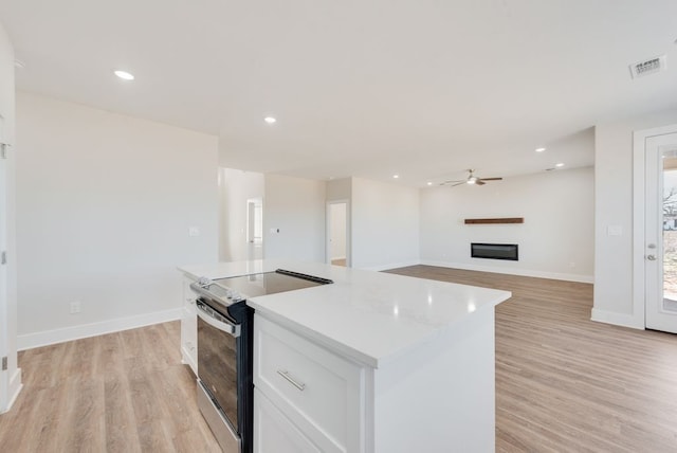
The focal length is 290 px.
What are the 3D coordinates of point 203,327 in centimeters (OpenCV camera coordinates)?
(-82, 61, 173)

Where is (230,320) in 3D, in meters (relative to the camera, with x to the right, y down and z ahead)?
(-0.51, 0.44, 1.34)

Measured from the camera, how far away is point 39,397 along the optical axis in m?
2.02

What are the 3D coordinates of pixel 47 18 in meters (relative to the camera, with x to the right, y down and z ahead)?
(-1.81, -1.29, 1.77)

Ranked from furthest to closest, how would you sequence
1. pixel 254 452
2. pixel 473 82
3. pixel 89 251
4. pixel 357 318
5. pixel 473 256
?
pixel 473 256, pixel 89 251, pixel 473 82, pixel 254 452, pixel 357 318

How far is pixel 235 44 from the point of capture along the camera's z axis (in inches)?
79.4

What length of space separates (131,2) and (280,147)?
2962 millimetres

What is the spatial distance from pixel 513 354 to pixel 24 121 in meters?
5.20

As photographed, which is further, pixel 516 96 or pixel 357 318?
pixel 516 96

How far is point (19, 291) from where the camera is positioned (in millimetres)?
2754

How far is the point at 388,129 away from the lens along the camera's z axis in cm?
375

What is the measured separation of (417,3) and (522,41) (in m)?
0.87

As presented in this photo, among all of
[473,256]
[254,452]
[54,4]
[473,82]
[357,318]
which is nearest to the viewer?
[357,318]

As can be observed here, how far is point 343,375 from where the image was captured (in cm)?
87

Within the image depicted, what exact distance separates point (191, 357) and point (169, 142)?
2.70m

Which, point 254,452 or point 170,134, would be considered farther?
point 170,134

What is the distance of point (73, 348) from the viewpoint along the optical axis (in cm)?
280

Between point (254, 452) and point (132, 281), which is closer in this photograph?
point (254, 452)

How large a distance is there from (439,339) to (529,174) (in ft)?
24.1

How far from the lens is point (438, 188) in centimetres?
865

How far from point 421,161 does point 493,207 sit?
3.28 meters

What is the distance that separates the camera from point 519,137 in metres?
4.06

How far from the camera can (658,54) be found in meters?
2.11
